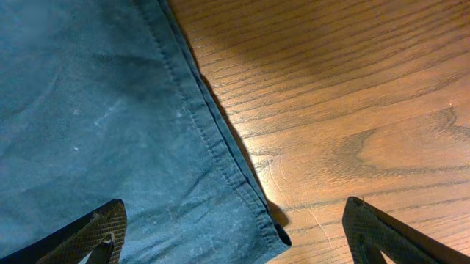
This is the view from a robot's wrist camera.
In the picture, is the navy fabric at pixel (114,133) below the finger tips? no
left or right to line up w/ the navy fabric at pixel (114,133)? left
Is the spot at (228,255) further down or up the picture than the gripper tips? down
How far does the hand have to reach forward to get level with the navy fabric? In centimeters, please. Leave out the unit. 7.8
